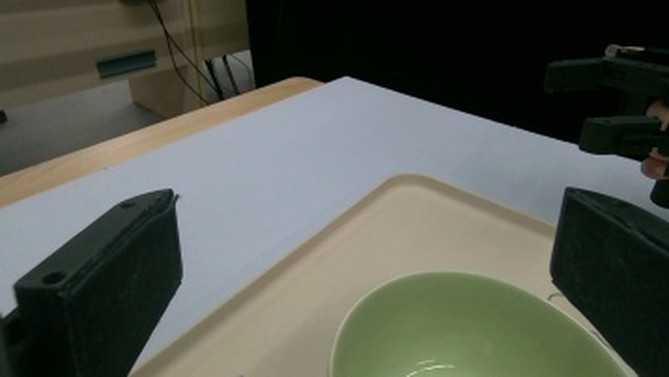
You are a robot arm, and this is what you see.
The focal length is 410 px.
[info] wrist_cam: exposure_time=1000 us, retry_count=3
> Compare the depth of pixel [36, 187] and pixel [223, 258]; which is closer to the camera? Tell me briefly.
Pixel [223, 258] sits closer.
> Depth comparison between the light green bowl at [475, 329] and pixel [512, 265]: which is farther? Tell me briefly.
That would be pixel [512, 265].
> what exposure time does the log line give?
the log gives an exposure time of 1000 us.
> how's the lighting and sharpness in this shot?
it's a bit dim and slightly soft, with a very dark area at the back.
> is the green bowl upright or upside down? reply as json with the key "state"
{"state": "upright"}
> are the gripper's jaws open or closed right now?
wide open
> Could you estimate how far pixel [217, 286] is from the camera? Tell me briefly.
That's 10.9 in.
